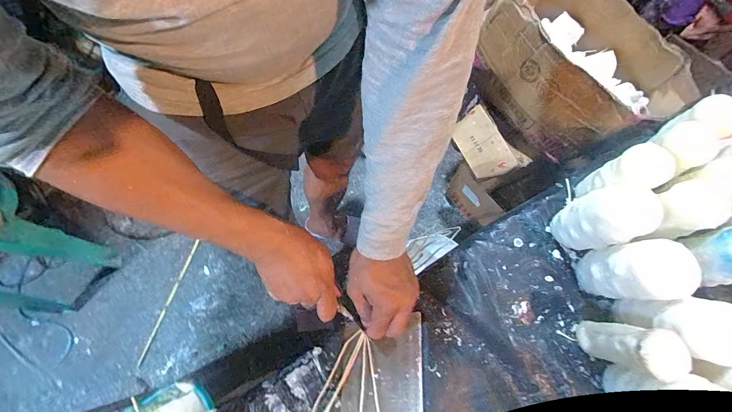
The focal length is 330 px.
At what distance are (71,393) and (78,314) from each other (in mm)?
236

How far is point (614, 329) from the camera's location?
360mm

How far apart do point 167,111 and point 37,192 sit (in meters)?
1.204

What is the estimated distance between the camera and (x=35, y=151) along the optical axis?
0.251m

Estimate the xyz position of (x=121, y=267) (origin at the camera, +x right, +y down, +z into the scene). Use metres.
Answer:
(-0.833, 0.209, 1.113)

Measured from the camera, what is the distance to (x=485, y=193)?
0.944 m

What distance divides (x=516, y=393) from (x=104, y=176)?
495 millimetres

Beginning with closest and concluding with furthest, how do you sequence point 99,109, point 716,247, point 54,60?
point 54,60 < point 99,109 < point 716,247

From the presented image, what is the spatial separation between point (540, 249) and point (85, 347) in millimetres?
1343

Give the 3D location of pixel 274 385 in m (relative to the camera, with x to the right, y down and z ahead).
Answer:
(-0.114, 0.223, 0.405)

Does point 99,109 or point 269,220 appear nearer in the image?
point 99,109

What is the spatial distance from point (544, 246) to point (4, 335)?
1.571m

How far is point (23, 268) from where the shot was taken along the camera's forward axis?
1111mm

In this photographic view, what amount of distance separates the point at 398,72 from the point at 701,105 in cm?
40.9

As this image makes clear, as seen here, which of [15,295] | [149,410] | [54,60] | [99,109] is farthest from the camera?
[15,295]

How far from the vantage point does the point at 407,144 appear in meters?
0.307

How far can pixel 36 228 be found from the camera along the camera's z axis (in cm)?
90.7

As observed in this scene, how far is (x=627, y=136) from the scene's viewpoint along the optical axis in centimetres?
57.5

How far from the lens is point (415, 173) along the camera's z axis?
328mm

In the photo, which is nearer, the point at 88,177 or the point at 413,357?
the point at 88,177

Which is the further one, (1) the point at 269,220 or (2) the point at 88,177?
(1) the point at 269,220

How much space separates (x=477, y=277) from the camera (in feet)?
1.429

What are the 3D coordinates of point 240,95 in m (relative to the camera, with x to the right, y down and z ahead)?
(-0.146, -0.128, 0.379)
